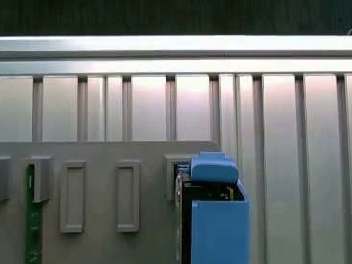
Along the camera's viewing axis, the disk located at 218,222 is 13cm out.
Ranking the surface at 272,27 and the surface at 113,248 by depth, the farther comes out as the surface at 272,27.
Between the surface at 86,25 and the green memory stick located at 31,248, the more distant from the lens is the surface at 86,25.
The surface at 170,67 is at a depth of 34cm.
